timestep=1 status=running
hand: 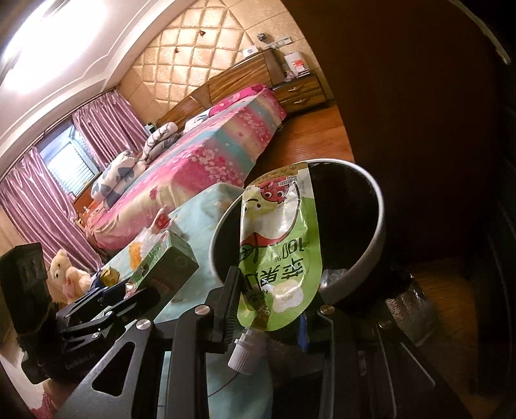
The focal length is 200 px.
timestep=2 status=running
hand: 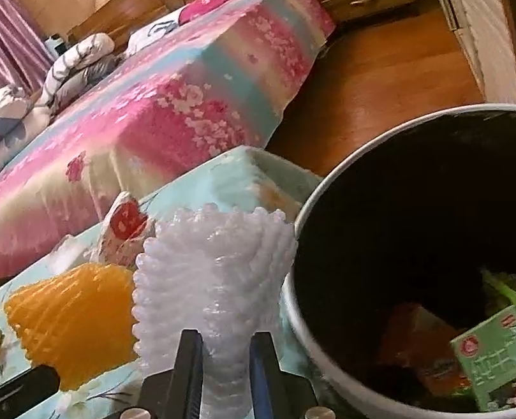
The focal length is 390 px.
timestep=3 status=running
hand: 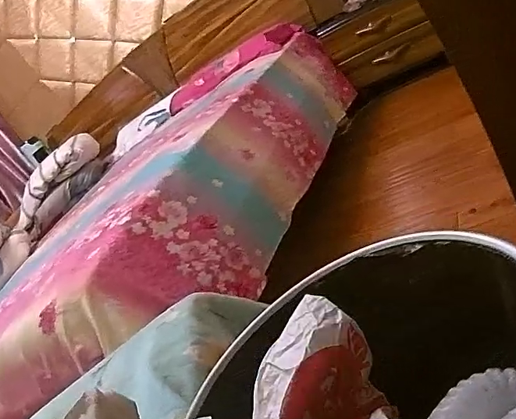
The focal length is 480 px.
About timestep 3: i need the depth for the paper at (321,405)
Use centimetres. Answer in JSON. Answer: {"estimate_cm": 10.9}
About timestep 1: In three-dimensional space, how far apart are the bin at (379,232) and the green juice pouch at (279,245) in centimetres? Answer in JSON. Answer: {"estimate_cm": 7.1}
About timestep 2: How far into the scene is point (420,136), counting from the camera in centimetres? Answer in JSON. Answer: {"estimate_cm": 21.7}
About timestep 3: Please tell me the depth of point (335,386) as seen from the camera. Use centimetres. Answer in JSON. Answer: {"estimate_cm": 11.2}
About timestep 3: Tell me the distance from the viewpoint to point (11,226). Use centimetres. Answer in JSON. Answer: {"estimate_cm": 195.6}
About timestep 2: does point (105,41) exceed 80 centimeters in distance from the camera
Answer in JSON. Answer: {"estimate": true}
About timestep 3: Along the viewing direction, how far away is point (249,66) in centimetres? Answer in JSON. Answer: {"estimate_cm": 181.1}
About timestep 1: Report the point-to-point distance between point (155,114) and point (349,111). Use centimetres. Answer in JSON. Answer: {"estimate_cm": 314.0}
